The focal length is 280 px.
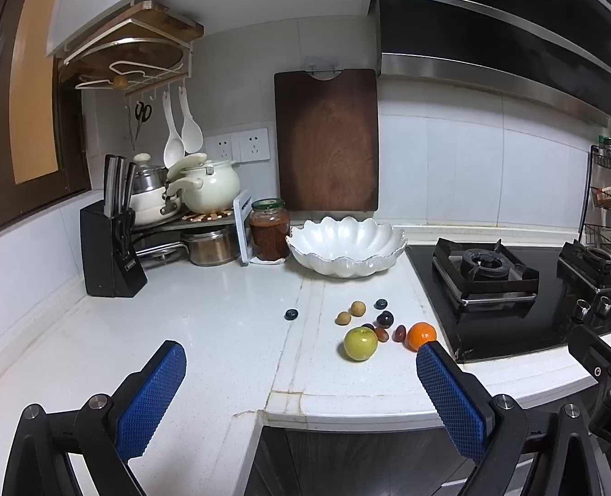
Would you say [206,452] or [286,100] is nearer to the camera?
[206,452]

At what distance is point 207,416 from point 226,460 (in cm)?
6.9

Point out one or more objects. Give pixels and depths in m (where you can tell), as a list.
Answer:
- brown-filled glass jar (270, 229)
- white stone countertop (213, 299): 0.544 m
- round green apple (360, 342): 0.353 m
- bright orange tangerine (421, 335): 0.365 m
- scalloped white ceramic bowl (344, 245): 0.741 m

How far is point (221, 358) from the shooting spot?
384 millimetres

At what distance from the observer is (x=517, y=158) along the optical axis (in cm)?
64.1

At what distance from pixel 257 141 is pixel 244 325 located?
50.6cm

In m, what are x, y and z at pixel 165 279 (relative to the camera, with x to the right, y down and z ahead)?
(-0.353, 0.076, 0.640)

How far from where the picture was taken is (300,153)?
0.707 metres

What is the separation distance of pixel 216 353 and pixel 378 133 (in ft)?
2.115

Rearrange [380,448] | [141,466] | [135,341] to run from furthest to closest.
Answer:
[135,341] → [380,448] → [141,466]

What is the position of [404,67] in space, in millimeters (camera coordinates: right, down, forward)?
(231, -427, 528)

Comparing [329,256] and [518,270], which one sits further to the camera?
[329,256]

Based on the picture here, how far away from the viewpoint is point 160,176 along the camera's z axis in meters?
0.657

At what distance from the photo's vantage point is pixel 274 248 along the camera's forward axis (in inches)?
26.86

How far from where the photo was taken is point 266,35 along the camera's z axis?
0.604 meters

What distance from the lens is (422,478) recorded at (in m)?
0.375

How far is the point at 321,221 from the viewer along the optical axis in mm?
803

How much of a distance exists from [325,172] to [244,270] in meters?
0.328
